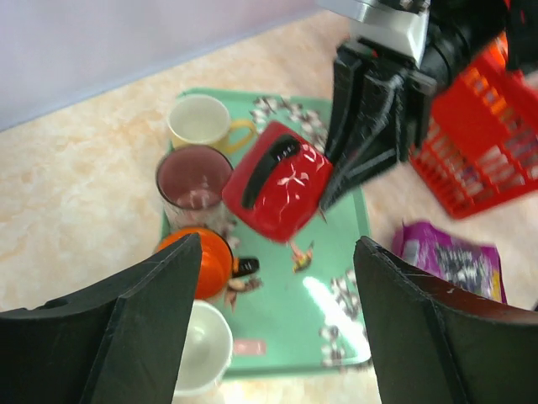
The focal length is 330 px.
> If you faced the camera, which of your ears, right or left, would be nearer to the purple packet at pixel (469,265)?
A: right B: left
B
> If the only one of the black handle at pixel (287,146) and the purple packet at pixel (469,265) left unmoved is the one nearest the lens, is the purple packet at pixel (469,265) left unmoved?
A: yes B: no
B
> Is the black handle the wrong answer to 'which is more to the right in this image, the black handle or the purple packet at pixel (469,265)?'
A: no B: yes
B
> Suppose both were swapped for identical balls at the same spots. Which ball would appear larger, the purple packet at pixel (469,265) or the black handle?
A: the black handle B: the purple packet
A
